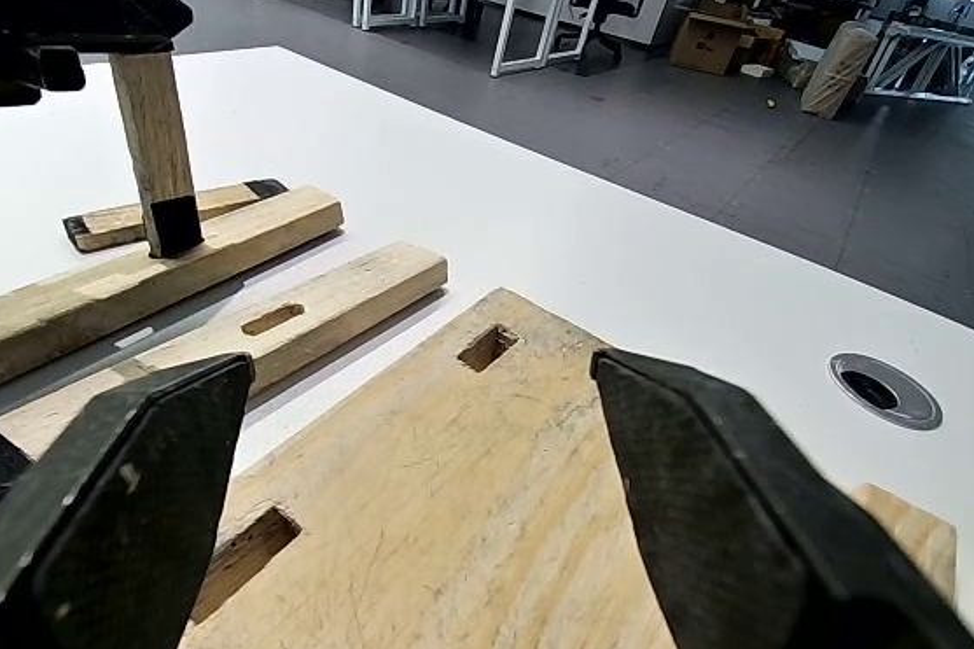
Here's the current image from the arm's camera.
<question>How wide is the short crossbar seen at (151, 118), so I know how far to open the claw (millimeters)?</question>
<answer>Approx. 25 millimeters</answer>
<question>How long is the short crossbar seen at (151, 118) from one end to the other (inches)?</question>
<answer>Approx. 3.6 inches</answer>
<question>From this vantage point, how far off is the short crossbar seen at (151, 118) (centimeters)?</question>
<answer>Approx. 24.2 centimeters</answer>
